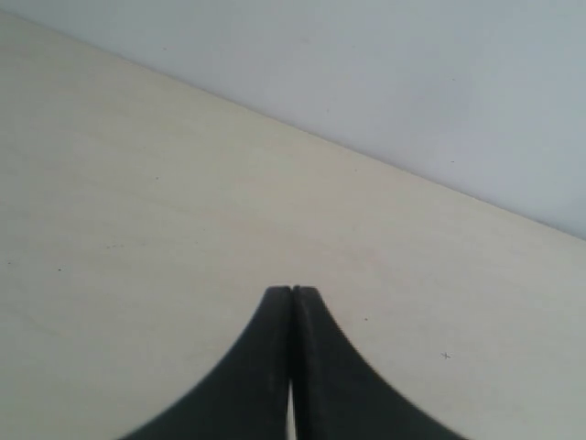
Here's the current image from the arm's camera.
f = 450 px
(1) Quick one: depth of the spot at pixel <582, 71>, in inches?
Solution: The camera is 27.4 inches from the spot at pixel <582, 71>.
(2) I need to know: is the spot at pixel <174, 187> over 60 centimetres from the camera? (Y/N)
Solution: N
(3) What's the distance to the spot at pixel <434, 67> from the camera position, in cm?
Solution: Close to 67.5 centimetres.
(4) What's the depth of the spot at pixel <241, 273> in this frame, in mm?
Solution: 397 millimetres from the camera.
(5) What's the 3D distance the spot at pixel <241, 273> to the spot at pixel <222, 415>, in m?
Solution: I get 0.337 metres.
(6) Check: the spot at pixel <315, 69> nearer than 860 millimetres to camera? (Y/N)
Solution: Y
